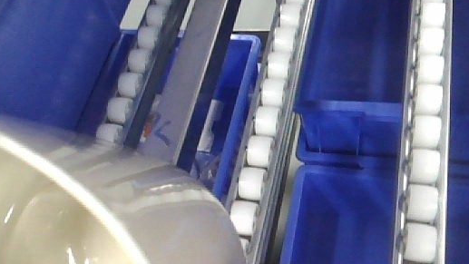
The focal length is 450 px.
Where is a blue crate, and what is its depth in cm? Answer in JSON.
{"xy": [347, 104], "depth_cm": 70.6}
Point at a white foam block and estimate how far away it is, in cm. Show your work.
Position in the image: (420, 237)
Edges: (419, 262), (421, 223)
Span in pixels = √((421 − 419)² + (262 − 223)²) = 39 px
Actual span ≈ 3.2 cm
Depth = focal length × actual span / span in pixels = 450 × 3.2 / 39 = 36.9 cm
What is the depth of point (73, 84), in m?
0.506
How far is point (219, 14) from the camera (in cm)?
50.3
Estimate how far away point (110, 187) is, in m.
0.085
